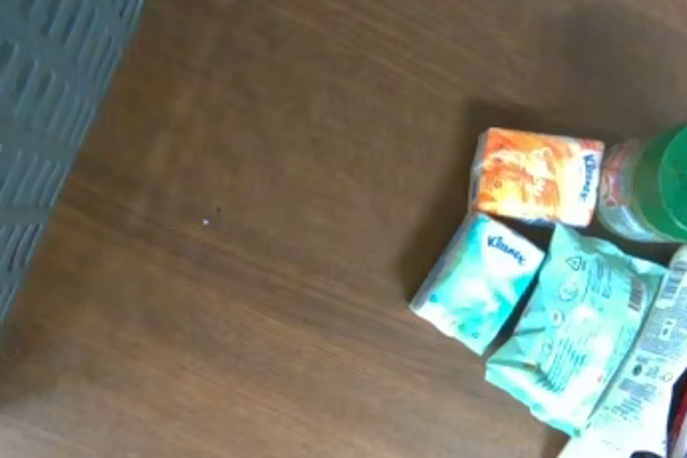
Pushing the crinkled packet at pixel (x=552, y=365) from its right side in the image, would it travel toward the edge or the middle of the photo? -> The middle.
To get the crinkled packet at pixel (x=552, y=365) centred in the shot as soon as possible, should the camera turn left or right? -> Right.
